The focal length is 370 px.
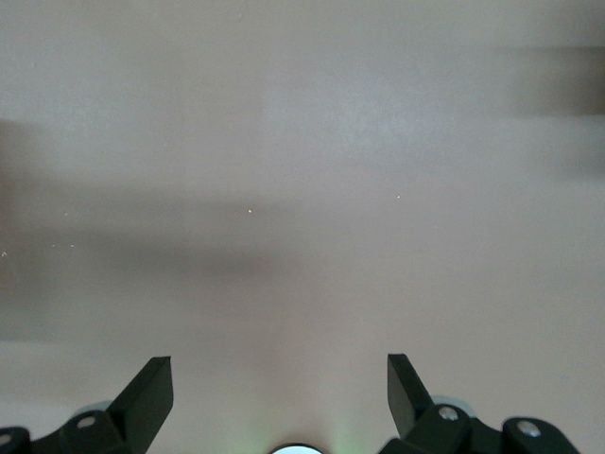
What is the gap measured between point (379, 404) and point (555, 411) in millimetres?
328

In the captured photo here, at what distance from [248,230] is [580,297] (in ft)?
1.924

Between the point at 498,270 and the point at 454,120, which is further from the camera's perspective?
the point at 498,270

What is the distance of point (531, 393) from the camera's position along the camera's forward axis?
670 millimetres

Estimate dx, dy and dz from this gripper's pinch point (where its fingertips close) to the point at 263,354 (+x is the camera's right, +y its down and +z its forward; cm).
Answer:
(-6.5, 16.8, 49.9)

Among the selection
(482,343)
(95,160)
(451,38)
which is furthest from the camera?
(482,343)

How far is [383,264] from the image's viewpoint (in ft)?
2.044

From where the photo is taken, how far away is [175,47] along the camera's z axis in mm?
556

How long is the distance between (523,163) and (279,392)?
0.581 m

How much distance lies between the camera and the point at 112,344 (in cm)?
66.5

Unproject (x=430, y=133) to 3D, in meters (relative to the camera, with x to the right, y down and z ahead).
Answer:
(0.199, -0.150, 0.576)

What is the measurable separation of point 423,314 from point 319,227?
0.242m

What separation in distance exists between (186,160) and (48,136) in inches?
8.94

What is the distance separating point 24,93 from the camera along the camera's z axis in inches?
22.56

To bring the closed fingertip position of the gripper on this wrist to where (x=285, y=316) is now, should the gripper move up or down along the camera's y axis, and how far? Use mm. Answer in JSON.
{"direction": "down", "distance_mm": 95}

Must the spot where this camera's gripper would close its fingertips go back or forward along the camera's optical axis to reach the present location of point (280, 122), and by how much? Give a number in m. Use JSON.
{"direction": "forward", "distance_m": 0.413}

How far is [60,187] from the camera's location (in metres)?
0.605

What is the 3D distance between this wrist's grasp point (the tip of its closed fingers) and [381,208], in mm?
469

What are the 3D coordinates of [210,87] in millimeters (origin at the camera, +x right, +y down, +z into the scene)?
(-147, -220, 568)

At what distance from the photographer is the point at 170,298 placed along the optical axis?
64.3cm

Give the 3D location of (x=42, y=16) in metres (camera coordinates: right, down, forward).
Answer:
(-0.397, -0.321, 0.549)

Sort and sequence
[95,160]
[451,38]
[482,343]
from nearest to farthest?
[451,38]
[95,160]
[482,343]

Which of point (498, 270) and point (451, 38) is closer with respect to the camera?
point (451, 38)

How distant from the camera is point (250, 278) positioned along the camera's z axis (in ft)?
2.077

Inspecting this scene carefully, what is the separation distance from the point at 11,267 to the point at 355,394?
2.155 ft

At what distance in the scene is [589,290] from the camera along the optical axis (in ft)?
2.055

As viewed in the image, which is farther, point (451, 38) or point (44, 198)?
point (44, 198)
